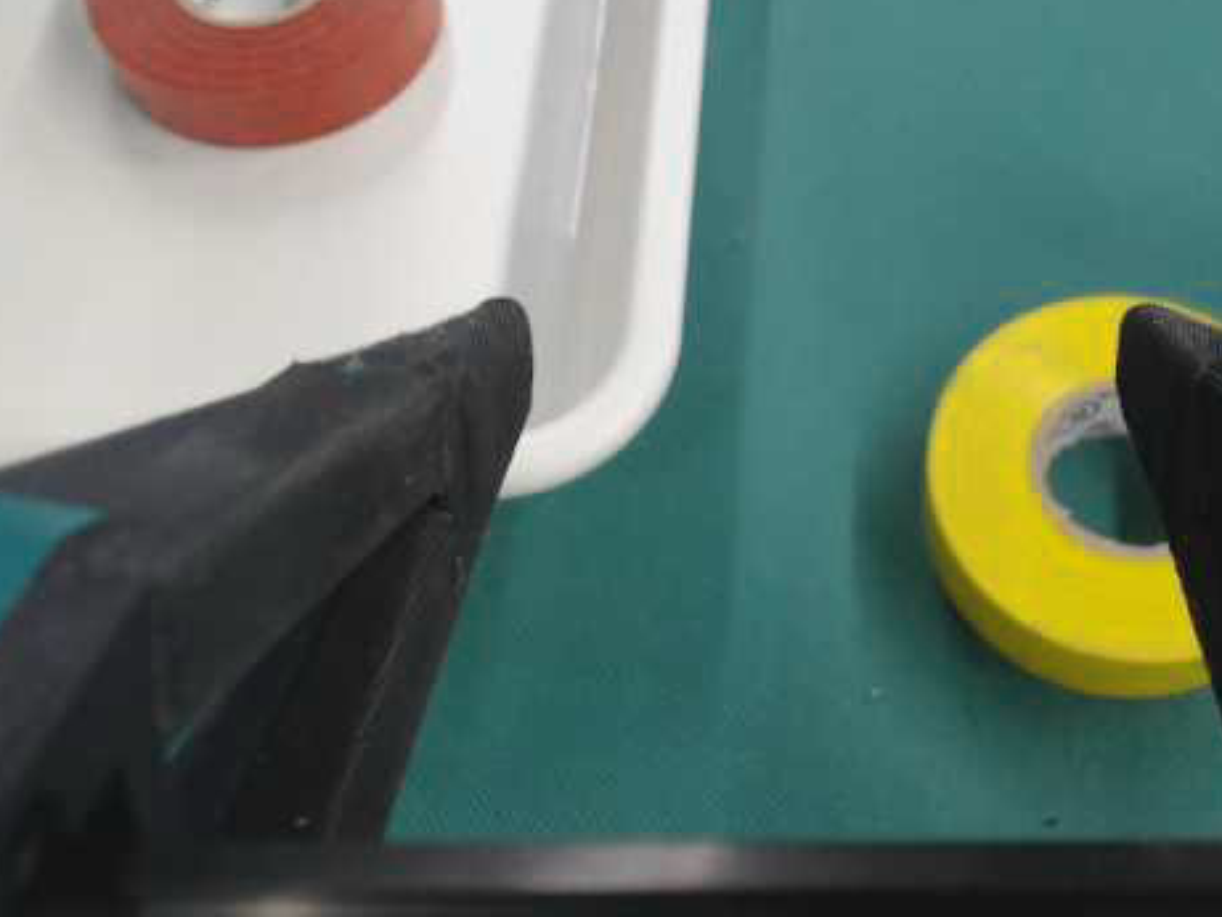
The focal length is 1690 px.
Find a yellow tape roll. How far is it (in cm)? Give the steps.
Pixel: (1085, 610)
Opposite edges: (1031, 313), (1079, 691)
Size in pixels = sqrt((1079 - 1031)^2 + (691 - 313)^2) = 381 px
Actual size: about 7.2 cm
Distance = focal length * actual size / size in pixels = 1690 * 7.2 / 381 = 31.9 cm
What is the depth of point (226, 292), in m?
0.348
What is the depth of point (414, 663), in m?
0.136
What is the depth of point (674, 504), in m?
0.325
